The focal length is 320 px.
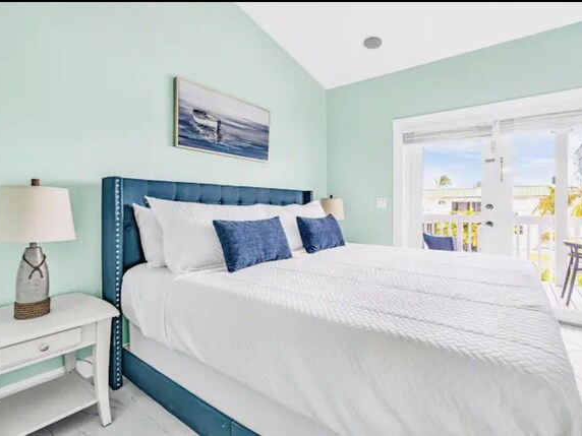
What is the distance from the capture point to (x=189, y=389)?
1.54m

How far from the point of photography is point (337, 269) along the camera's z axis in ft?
6.15

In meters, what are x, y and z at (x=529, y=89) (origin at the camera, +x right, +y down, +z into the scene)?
(2.09, -1.12, 2.73)

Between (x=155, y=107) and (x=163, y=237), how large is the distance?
1.02m

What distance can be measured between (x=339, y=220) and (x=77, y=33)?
275 cm

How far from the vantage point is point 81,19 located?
196 centimetres

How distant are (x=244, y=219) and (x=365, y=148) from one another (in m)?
2.00

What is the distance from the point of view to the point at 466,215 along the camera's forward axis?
3341 mm

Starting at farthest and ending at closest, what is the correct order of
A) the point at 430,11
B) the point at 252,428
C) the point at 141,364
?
1. the point at 430,11
2. the point at 141,364
3. the point at 252,428

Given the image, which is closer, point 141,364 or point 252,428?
point 252,428

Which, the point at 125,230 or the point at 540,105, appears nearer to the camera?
the point at 125,230

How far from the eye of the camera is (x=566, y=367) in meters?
0.77

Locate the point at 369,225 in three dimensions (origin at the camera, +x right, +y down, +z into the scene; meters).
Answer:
(0.92, 0.08, 3.69)

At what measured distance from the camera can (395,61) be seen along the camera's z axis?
10.8ft

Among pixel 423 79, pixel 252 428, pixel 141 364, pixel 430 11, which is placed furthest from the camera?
pixel 423 79

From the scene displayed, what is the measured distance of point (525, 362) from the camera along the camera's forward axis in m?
0.77

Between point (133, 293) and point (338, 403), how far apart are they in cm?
136

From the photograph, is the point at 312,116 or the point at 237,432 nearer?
the point at 237,432

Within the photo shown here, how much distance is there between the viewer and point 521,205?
3.05 m

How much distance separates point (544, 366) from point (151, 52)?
2692 mm

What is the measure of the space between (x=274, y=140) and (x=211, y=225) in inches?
62.5

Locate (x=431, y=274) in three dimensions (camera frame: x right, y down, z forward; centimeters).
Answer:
(76, 31, 169)

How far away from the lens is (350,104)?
381 cm
